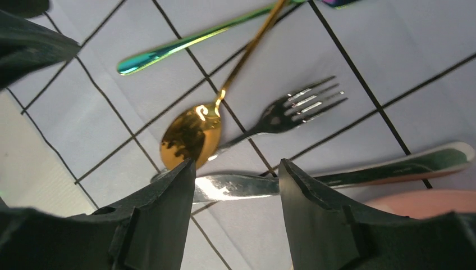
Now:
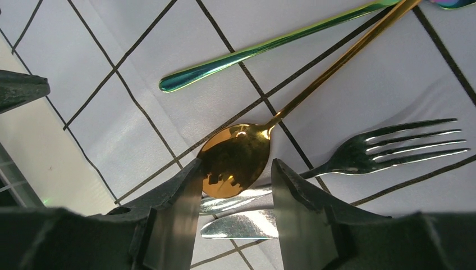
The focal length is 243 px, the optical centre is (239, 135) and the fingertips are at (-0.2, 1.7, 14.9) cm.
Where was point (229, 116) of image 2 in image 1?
[179, 95]
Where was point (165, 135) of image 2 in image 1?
[123, 114]
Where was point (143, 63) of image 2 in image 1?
[102, 49]
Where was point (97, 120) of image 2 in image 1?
[57, 103]
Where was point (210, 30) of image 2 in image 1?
[160, 20]
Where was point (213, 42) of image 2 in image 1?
[163, 30]
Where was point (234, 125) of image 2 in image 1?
[191, 106]
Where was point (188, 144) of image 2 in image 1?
[144, 121]
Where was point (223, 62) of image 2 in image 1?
[173, 48]
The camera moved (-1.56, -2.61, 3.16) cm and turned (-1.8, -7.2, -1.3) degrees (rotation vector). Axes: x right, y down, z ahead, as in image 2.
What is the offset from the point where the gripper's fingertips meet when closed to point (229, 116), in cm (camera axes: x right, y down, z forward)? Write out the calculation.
Match in image 1: (179, 95)
Lens distortion: small
Corrected for the turn = (179, 95) rotated by (1.8, 7.2, 1.3) degrees = (211, 87)
Shift in y = 87 - 116 = -29 px
Pixels from centre = 87 - 135 = -48 px
Depth = (focal length × move down - pixels from centre × move ahead) / shift = (243 × (-2.61) - (-48) × 3.16) / (-29) = (-634.23 - (-151.68)) / (-29) = -482.55 / (-29) = 16.6 cm
Right of the camera = (x - centre x) × depth / focal length = (229 - 239) × 16.6 / 243 = -0.7 cm
Down from the camera = (y - centre y) × depth / focal length = (116 - 135) × 16.6 / 243 = -1.3 cm
Offset = (right, down, depth) - fingertips = (-0.7, -1.3, 16.6) - (-0.2, 1.7, 14.9) = (-0.5, -3.0, 1.7) cm
Between the fingers? no
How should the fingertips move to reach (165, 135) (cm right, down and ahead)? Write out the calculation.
Match in image 1: (123, 114)
Lens distortion: small
Corrected for the turn = (123, 114) rotated by (1.8, 7.2, 1.3) degrees = (159, 105)
Shift in y = 105 - 135 = -30 px
Pixels from centre = 105 - 135 = -30 px
Depth = (focal length × move down - pixels from centre × move ahead) / shift = (243 × (-2.61) - (-30) × 3.16) / (-30) = (-634.23 - (-94.8)) / (-30) = -539.43 / (-30) = 18.0 cm
Right of the camera = (x - centre x) × depth / focal length = (165 - 239) × 18.0 / 243 = -5.5 cm
Down from the camera = (y - centre y) × depth / focal length = (135 - 135) × 18.0 / 243 = 0.0 cm
Offset = (right, down, depth) - fingertips = (-5.5, 0.0, 18.0) - (-0.2, 1.7, 14.9) = (-5.3, -1.7, 3.1) cm
Between the fingers? no
